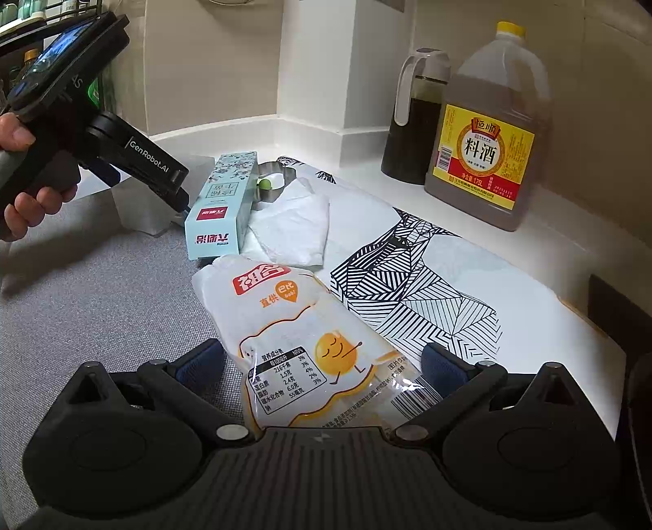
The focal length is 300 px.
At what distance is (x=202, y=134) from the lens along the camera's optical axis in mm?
386

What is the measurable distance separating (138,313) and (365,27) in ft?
1.394

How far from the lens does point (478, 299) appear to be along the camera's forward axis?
0.180 m

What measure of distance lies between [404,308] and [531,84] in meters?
0.308

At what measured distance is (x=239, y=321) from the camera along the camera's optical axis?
5.32 inches

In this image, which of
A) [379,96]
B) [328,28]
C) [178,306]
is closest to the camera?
[178,306]

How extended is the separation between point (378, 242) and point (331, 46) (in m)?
0.310

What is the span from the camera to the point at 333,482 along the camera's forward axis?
0.143 feet

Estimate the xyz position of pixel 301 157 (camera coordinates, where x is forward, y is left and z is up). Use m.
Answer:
(0.444, 0.038, 0.176)

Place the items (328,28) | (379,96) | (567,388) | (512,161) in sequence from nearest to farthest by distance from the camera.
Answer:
(567,388), (512,161), (328,28), (379,96)

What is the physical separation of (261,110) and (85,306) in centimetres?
41.2

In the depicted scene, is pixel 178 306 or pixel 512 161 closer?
pixel 178 306

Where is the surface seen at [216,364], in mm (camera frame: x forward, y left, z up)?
(117, 45, -38)

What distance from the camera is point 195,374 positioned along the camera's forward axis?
100mm

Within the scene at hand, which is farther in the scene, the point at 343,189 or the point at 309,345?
the point at 343,189

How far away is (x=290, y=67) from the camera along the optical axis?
402 mm

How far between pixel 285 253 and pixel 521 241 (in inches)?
11.07

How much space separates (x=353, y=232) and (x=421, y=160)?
0.212m

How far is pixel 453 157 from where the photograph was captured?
32.9 centimetres

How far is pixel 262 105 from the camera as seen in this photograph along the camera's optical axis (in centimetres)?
44.0

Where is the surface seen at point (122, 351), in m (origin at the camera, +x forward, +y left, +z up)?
(0.133, 0.109, -0.042)

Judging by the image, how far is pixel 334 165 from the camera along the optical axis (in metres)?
0.421

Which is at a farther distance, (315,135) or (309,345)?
(315,135)
